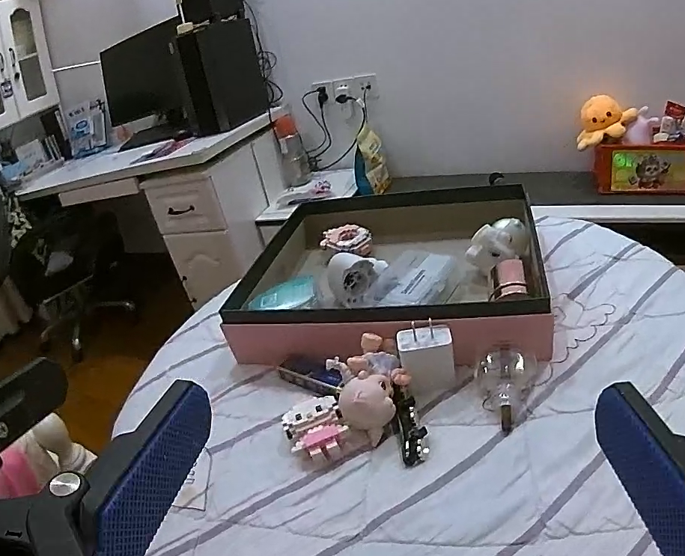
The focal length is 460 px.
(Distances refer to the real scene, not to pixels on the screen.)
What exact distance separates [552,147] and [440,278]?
1.24m

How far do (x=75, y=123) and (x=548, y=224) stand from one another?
247.2 centimetres

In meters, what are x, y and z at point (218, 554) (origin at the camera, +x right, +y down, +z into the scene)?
(-0.085, 0.177, 0.253)

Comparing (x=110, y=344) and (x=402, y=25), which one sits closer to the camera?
(x=402, y=25)

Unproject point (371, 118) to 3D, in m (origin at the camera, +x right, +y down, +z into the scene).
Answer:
(0.097, -0.571, 1.590)

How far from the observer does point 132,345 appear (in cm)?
183.6

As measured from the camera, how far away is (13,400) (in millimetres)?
119

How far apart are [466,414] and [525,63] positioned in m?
1.35

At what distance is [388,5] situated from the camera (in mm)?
1348

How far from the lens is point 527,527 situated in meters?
0.22

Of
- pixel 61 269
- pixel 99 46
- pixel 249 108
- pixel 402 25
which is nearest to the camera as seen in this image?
pixel 402 25

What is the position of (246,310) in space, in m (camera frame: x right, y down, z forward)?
(-0.083, 0.028, 0.395)

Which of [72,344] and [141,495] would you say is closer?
[141,495]

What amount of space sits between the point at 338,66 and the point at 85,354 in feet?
5.31

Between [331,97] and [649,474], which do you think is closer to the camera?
[649,474]

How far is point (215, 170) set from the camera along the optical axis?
133.7 cm

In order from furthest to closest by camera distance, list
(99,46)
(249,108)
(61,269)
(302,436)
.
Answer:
(99,46)
(61,269)
(249,108)
(302,436)

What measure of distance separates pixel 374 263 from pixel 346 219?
13.7 cm

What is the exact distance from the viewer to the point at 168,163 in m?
1.34

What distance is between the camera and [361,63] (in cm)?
149.5

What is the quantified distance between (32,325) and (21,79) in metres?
1.34

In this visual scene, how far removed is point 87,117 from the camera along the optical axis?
2.07 m

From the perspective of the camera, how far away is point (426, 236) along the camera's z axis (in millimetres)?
551
